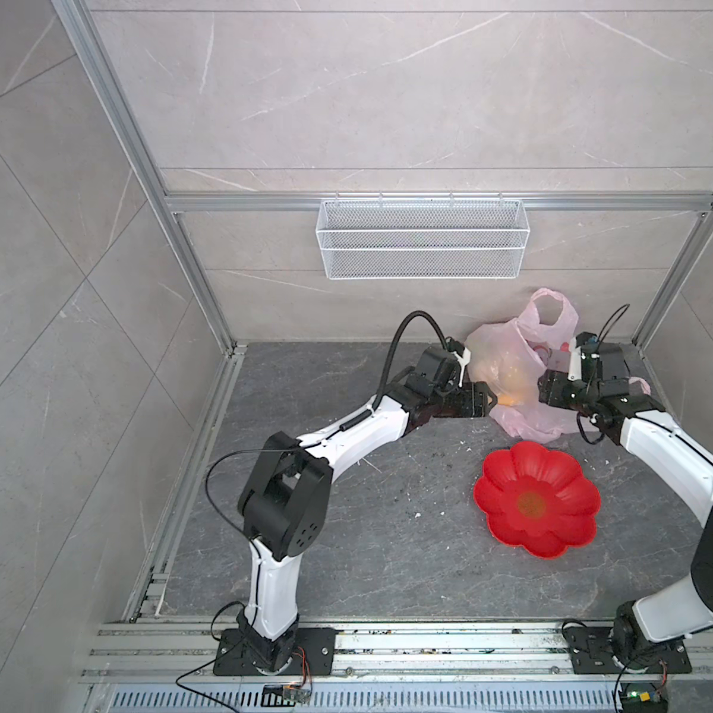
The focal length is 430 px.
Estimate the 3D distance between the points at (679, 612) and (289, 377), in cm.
95.7
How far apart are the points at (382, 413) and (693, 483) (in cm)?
39.9
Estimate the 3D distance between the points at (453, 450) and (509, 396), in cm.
19.5
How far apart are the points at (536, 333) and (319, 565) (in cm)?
71.0
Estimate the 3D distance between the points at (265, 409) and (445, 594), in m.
0.609
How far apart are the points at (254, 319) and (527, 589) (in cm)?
95.9
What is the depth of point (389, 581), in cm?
82.6
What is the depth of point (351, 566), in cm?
84.5
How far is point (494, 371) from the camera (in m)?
1.059
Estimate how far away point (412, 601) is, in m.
0.807
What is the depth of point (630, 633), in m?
0.661
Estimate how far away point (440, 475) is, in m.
0.973
